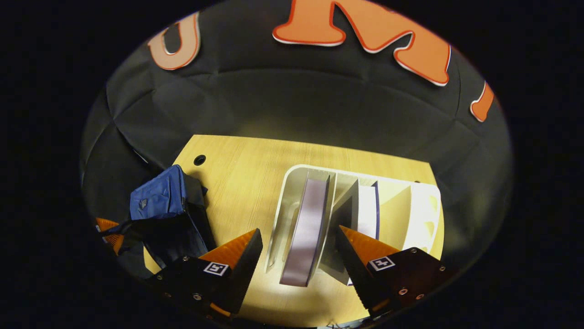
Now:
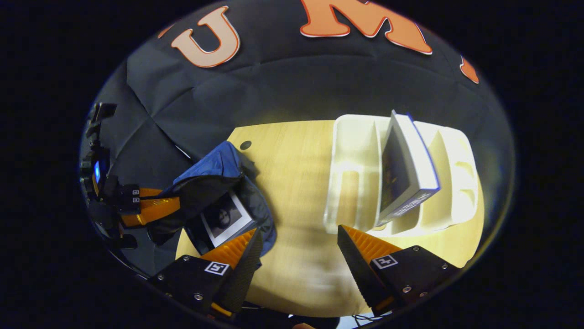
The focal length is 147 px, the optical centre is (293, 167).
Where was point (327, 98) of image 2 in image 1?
[291, 120]
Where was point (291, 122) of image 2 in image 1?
[249, 138]
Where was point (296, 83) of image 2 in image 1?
[258, 100]
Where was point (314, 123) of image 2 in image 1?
[273, 142]
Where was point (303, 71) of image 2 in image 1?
[268, 87]
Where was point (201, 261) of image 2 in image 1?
on the gripper
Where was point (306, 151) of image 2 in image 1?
[259, 178]
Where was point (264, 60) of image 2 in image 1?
[224, 69]
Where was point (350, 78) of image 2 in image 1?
[324, 102]
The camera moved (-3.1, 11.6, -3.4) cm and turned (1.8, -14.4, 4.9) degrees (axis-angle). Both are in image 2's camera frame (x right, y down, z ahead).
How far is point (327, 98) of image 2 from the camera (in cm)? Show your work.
Match in image 1: (291, 120)
Lens distortion: too large to triangulate
Depth ≈ 43.2 cm
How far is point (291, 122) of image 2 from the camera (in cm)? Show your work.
Match in image 1: (249, 138)
Lens distortion: too large to triangulate
Depth ≈ 59.4 cm
